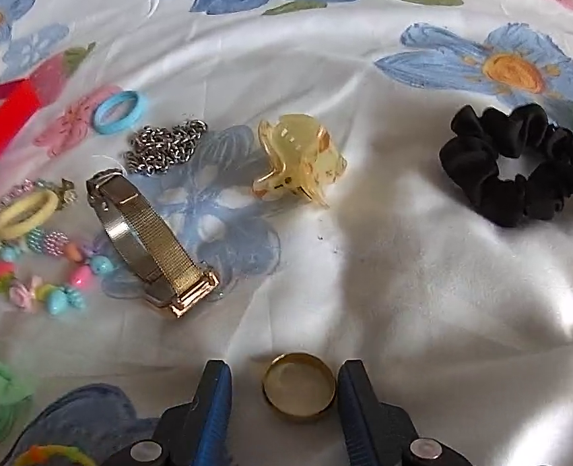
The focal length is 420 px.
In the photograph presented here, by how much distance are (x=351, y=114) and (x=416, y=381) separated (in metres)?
0.141

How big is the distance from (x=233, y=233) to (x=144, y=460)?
0.109 m

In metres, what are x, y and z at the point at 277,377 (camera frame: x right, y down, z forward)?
(-0.003, 0.044, 0.121)

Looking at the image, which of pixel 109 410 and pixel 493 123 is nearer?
pixel 109 410

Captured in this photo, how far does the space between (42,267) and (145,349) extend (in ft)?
0.266

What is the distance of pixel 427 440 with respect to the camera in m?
0.076

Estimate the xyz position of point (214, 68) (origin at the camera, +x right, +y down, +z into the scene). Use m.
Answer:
(-0.048, -0.112, 0.265)

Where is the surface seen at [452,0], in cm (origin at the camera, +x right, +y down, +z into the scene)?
(15.1, -21.5, 31.6)

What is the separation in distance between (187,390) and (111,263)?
75 mm

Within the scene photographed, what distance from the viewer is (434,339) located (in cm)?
12.0

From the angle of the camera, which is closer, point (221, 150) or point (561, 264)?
point (561, 264)

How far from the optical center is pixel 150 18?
0.367 metres

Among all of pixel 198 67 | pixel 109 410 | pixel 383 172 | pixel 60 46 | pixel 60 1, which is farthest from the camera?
pixel 60 1

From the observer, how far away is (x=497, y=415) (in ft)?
0.297

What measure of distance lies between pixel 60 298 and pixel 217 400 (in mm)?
94

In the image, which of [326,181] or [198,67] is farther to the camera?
[198,67]

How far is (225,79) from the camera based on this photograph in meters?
0.252

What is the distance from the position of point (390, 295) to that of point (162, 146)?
152mm

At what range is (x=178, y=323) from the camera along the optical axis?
14.1 centimetres

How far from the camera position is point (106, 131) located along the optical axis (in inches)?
9.69

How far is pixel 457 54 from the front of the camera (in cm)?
24.0

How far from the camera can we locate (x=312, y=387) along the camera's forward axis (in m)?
0.117

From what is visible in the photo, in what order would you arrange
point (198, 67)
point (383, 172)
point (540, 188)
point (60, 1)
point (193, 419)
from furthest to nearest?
point (60, 1) → point (198, 67) → point (383, 172) → point (540, 188) → point (193, 419)
